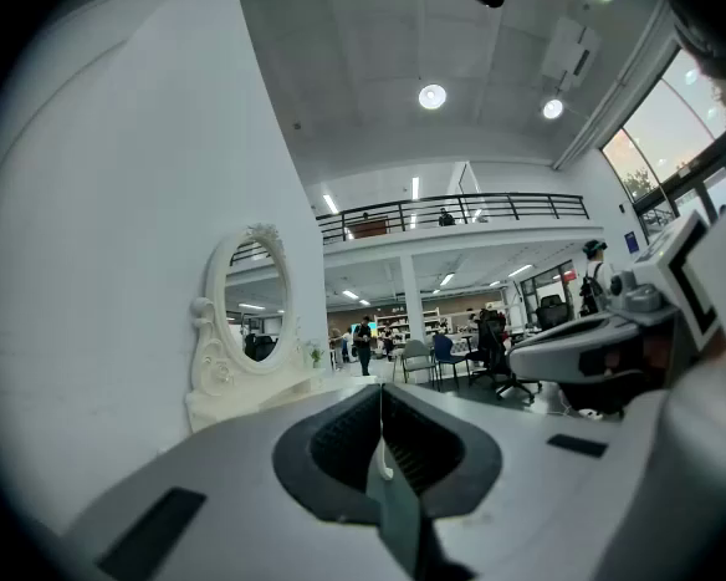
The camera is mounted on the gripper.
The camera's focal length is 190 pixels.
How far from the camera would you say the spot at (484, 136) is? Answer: About 3552 millimeters.
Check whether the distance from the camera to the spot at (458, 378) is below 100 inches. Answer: no
